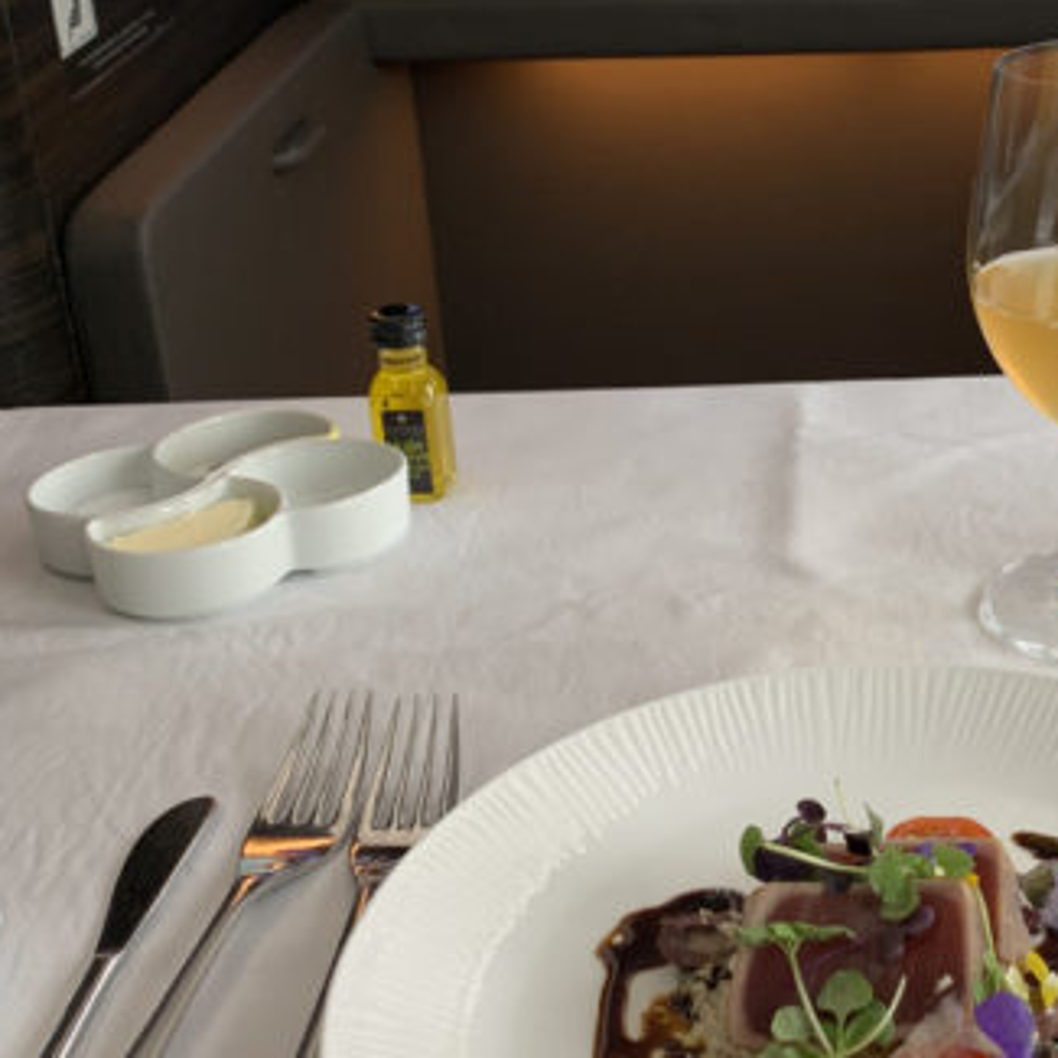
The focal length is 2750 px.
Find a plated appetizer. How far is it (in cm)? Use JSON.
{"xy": [893, 1014], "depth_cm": 56.4}
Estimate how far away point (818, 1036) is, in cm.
56.4
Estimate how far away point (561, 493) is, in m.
0.895
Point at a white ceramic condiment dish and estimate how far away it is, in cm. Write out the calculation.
Pixel: (219, 512)
Edge pixels: (34, 538), (408, 483)
Span in pixels = sqrt((408 - 34)^2 + (538 - 483)^2) = 378 px
Actual span ≈ 11.7 cm
Depth = focal length * actual span / span in pixels = 2750 * 11.7 / 378 = 85.1 cm
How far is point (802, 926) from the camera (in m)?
0.579
